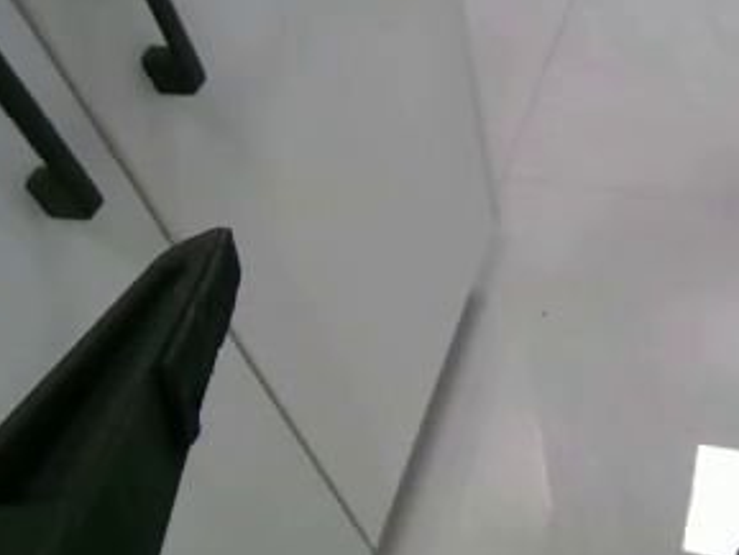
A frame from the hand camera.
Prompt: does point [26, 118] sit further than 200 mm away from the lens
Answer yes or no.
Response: yes

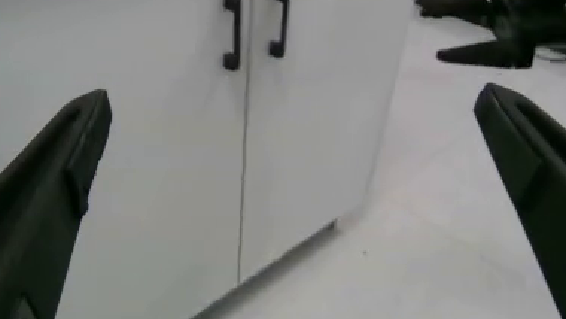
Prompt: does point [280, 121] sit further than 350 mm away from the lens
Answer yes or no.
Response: yes

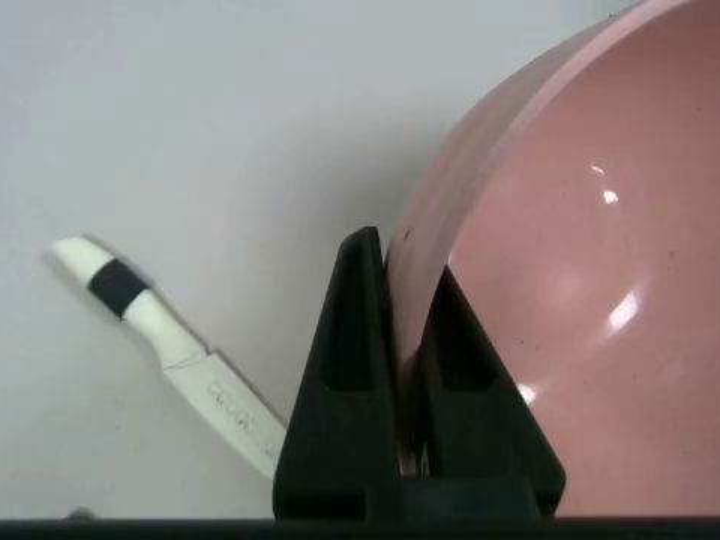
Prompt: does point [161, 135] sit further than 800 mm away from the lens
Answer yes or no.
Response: no

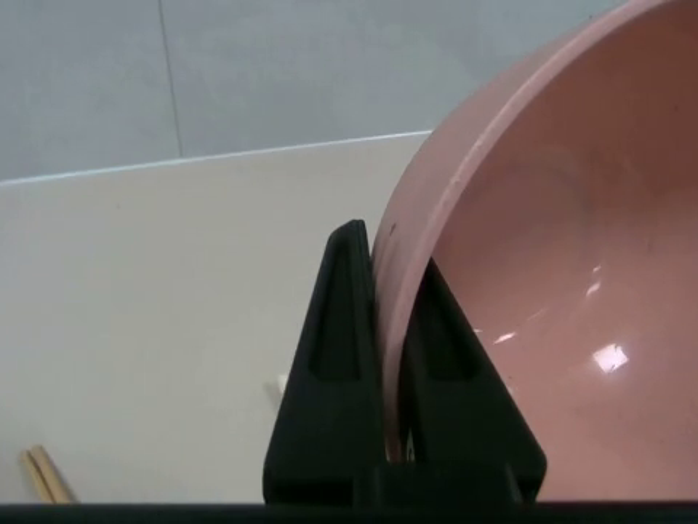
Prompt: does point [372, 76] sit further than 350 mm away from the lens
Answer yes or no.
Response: yes

